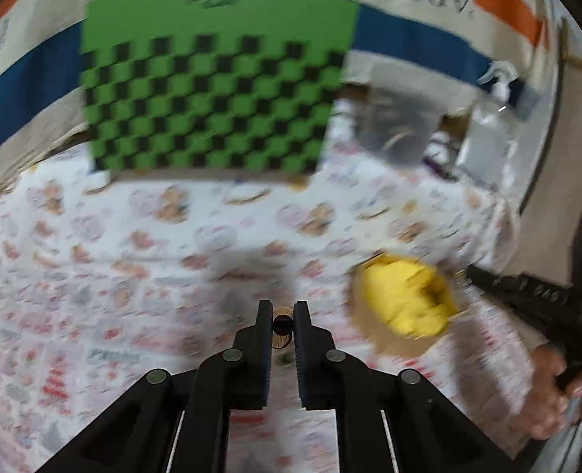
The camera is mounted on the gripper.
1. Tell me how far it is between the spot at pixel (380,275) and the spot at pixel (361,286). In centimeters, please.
4.3
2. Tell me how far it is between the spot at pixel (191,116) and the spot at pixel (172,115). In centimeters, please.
1.2
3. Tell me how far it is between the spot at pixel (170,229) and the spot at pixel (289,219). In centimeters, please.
10.9
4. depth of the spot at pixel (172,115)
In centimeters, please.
12.7
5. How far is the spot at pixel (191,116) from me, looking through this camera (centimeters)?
13.1
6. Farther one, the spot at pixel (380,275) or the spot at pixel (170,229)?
spot at pixel (380,275)
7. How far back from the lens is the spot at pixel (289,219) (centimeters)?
22.4
